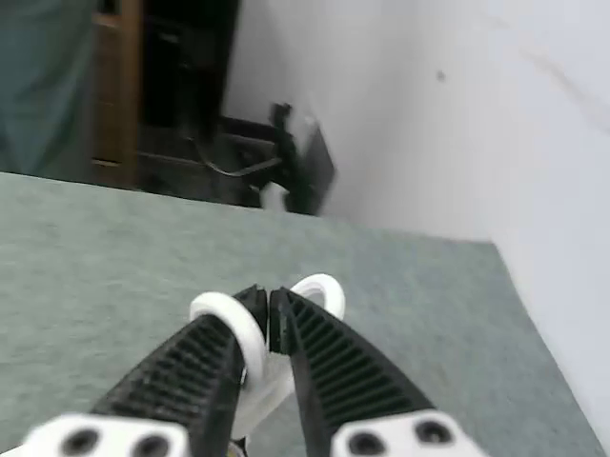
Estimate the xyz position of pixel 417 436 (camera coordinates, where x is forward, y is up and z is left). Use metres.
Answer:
(0.076, -0.037, -0.021)

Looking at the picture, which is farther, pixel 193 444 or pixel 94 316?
pixel 94 316

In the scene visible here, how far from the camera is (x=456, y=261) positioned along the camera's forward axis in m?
0.53

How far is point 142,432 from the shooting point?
72 mm

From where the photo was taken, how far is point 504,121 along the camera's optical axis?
0.60 metres

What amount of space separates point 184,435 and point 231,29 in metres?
1.50

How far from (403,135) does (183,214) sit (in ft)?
1.79

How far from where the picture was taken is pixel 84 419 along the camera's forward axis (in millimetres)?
74

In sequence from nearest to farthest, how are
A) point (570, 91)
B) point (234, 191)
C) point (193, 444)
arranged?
point (193, 444)
point (570, 91)
point (234, 191)

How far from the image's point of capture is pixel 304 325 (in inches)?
4.38

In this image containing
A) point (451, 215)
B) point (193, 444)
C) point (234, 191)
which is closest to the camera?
point (193, 444)

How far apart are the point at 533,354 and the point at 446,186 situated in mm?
325

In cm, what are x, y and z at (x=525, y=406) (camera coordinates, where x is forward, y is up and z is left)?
(41.7, -17.5, -21.7)

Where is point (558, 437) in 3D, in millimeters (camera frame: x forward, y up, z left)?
(403, -200, -242)

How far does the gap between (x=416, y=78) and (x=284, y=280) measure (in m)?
0.57

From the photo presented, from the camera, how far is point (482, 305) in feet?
1.61

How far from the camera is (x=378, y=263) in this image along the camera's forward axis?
1.618 ft

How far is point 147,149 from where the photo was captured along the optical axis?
1.56 m

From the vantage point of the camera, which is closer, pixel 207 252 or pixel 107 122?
pixel 207 252

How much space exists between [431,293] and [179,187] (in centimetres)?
116.6

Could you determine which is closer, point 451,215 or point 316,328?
point 316,328

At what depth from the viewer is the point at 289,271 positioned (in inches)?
17.78

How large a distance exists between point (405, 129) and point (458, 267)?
16.38 inches
